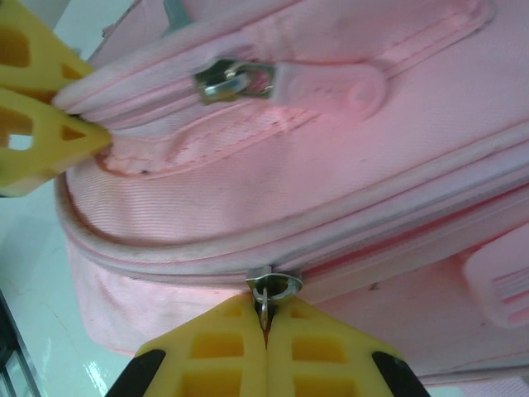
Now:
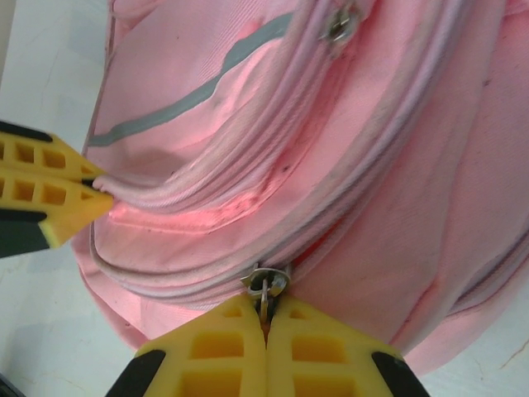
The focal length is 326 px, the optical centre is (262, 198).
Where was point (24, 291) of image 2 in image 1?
[40, 194]
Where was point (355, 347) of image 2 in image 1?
on the gripper
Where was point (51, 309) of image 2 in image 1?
[61, 228]
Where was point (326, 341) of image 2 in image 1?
on the gripper
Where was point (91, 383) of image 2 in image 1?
[76, 328]
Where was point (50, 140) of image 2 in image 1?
moved
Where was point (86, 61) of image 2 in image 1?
out of view
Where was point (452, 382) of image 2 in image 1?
out of view
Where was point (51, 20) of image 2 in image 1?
out of view
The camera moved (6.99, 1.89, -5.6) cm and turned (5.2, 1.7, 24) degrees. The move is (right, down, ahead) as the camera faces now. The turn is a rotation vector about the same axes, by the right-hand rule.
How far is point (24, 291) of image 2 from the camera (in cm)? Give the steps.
In image 1: (40, 194)
Lens distortion: small
Corrected for the turn = (40, 194) rotated by (-5.2, -1.7, -24) degrees = (47, 319)
Disparity in y = 319 - 291 = 28 px
Pixels from centre = 319 - 198 = 121 px
Depth = (focal length · move down - pixels from centre · move ahead) / disparity = (326 · 1.89 - 121 · (-5.6)) / 28 = (616.14 - (-677.6)) / 28 = 1293.74 / 28 = 46.2 cm
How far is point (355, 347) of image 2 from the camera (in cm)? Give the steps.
In image 1: it moves with the camera, so can't triangulate
Estimated depth ≈ 6.5 cm
